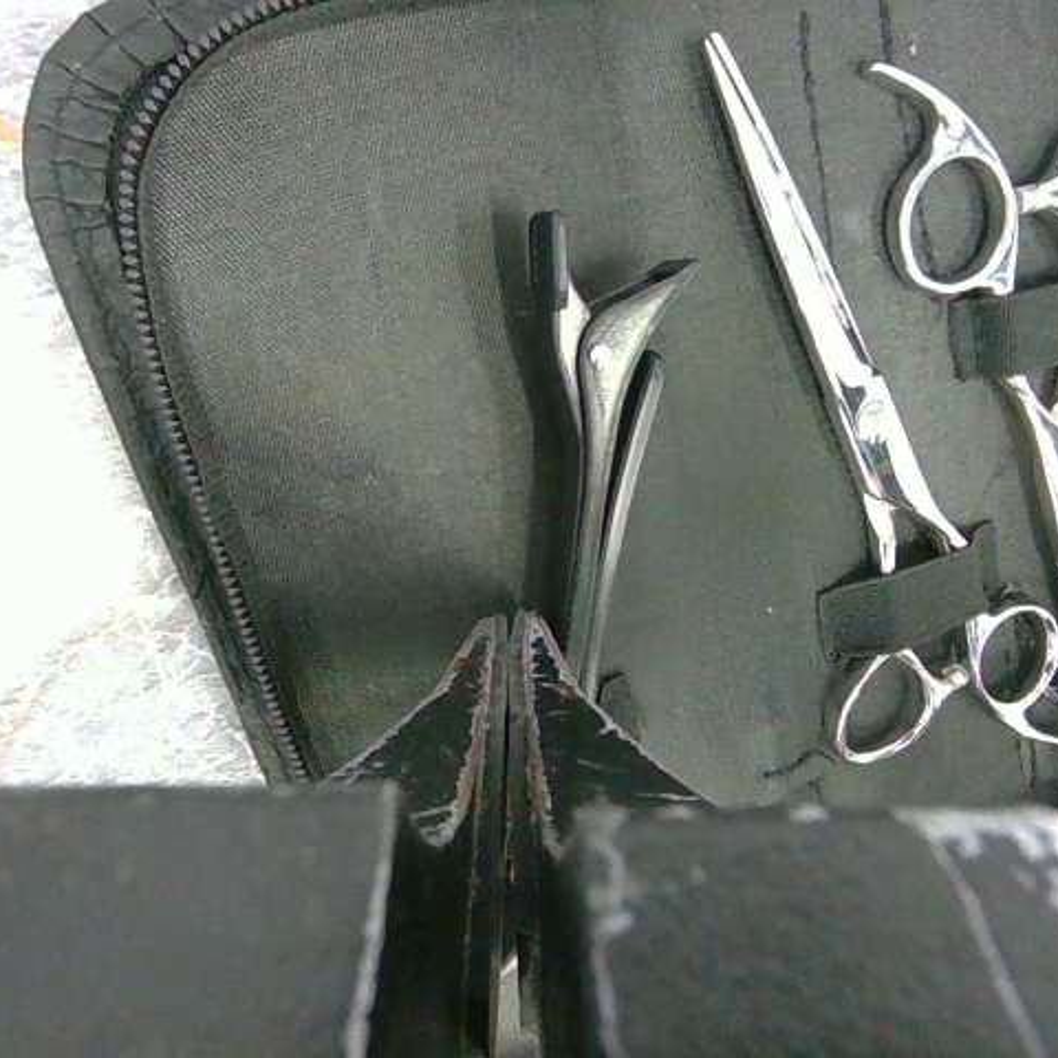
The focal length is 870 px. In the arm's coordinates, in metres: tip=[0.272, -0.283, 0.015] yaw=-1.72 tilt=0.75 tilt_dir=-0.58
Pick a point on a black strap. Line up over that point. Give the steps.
Black strap: at (1039, 329)
Going straight down, the gripper lands at: (502, 632)
Offset right in the image: about 0.103 m
Offset up in the image: about 0.053 m
Image right, in the arm's axes = (cos(yaw), sin(yaw)) = (cos(-1.72), sin(-1.72)) = (-0.149, -0.989)
Image up, in the arm's axes = (-sin(yaw), cos(yaw)) = (0.989, -0.149)
Move = offset right * image right + offset up * image up = 0.103 * (-0.149, -0.989) + 0.053 * (0.989, -0.149) = (0.037, -0.110) m
New position = tip + move = (0.272, -0.283) + (0.037, -0.110) = (0.309, -0.393) m
Distance to move = sqrt(0.037^2 + (-0.110)^2) = 0.116 m
Already lined up (within 0.02 m)? 0.116 >= 0.02, so no
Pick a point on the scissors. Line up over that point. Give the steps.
Scissors: at (862, 408)
Going straight down, the gripper lands at: (502, 632)
Offset right in the image: about 0.070 m
Offset up in the image: about 0.038 m
Image right, in the arm's axes = (cos(yaw), sin(yaw)) = (cos(-1.72), sin(-1.72)) = (-0.149, -0.989)
Image up, in the arm's axes = (-sin(yaw), cos(yaw)) = (0.989, -0.149)
Move = offset right * image right + offset up * image up = 0.070 * (-0.149, -0.989) + 0.038 * (0.989, -0.149) = (0.027, -0.075) m
New position = tip + move = (0.272, -0.283) + (0.027, -0.075) = (0.299, -0.358) m
Distance to move = sqrt(0.027^2 + (-0.075)^2) = 0.080 m
Already lined up (within 0.02 m)? 0.080 >= 0.02, so no
